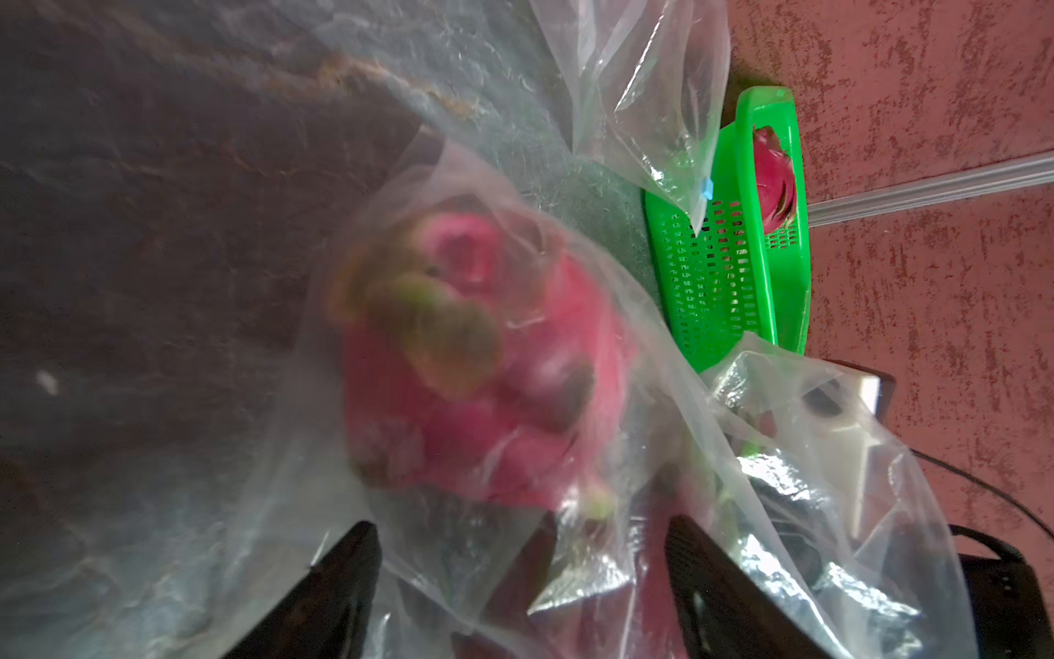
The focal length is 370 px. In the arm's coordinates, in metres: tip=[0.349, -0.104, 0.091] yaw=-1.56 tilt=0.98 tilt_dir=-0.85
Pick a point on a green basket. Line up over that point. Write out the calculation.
Green basket: pixel (733, 275)
Spot straight below the gripper: (373, 477)
Offset right in the image ~ 0.267 m
Offset up in the image ~ 0.111 m
Image right, in the arm's axes = (cos(yaw), sin(yaw)) = (cos(-1.56), sin(-1.56)) = (0.011, -1.000)
Image up, in the arm's axes = (-sin(yaw), cos(yaw)) = (1.000, 0.011)
Move = offset right * image right + offset up * image up = 0.267 * (0.011, -1.000) + 0.111 * (1.000, 0.011) = (0.114, -0.266) m
New position = tip + move = (0.349, -0.104) + (0.114, -0.266) = (0.463, -0.370) m
Distance to move = sqrt(0.114**2 + (-0.266)**2) = 0.289 m
Already lined up (within 0.02 m)? 0.289 >= 0.02, so no
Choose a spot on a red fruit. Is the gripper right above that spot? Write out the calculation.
Red fruit: pixel (774, 168)
Spot straight below the gripper: (373, 477)
Offset right in the image ~ 0.360 m
Offset up in the image ~ 0.228 m
Image right, in the arm's axes = (cos(yaw), sin(yaw)) = (cos(-1.56), sin(-1.56)) = (0.011, -1.000)
Image up, in the arm's axes = (-sin(yaw), cos(yaw)) = (1.000, 0.011)
Move = offset right * image right + offset up * image up = 0.360 * (0.011, -1.000) + 0.228 * (1.000, 0.011) = (0.232, -0.357) m
New position = tip + move = (0.349, -0.104) + (0.232, -0.357) = (0.581, -0.461) m
Distance to move = sqrt(0.232**2 + (-0.357)**2) = 0.426 m
Lined up (within 0.02 m)? 0.426 >= 0.02, so no
